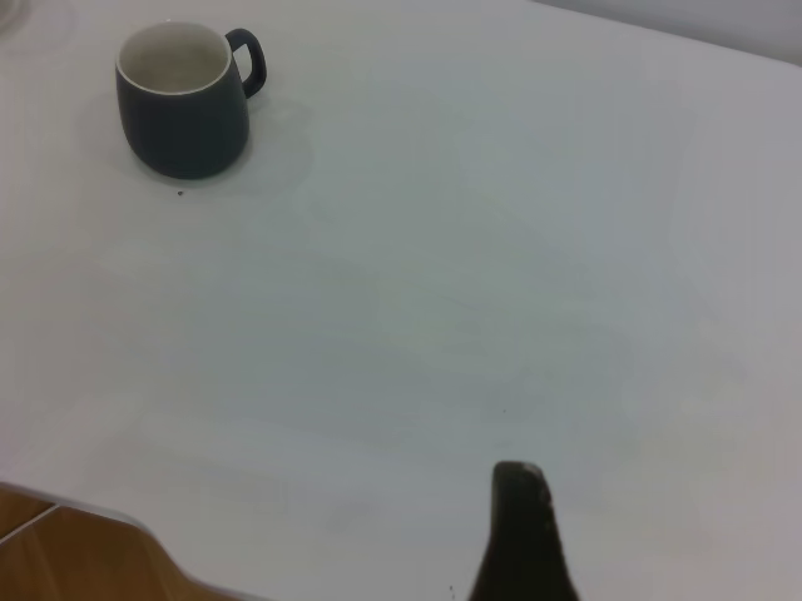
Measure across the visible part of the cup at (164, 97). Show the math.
True size ≈ 9.2 cm
Edge pixels: (118, 92), (246, 107)
Size in pixels = √((246 - 118)² + (107 - 92)²) = 129 px
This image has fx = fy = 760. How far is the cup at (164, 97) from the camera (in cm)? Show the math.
Depth = focal length × true size / size in pixels = 760 × 9.2 / 129 = 54.2 cm
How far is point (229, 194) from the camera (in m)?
0.591
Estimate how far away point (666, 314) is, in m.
0.559
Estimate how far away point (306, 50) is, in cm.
68.1
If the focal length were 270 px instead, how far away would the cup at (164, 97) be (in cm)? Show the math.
Depth = focal length × true size / size in pixels = 270 × 9.2 / 129 = 19.3 cm
